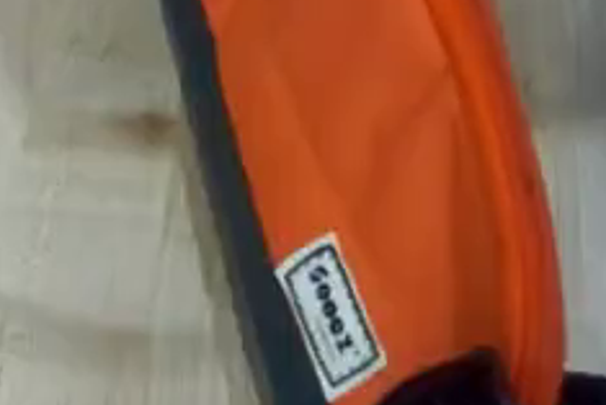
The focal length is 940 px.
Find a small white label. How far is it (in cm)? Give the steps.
Pixel: (318, 285)
Edges: (303, 248), (359, 384)
Size in the image = sqrt((359 - 303)**2 + (384 - 248)**2) = 147 px
Actual size ~ 3.4 cm
Depth = focal length * actual size / size in the image = 940 * 3.4 / 147 = 21.7 cm
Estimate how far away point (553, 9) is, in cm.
34.9
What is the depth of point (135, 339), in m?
0.276
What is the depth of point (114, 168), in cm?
29.5
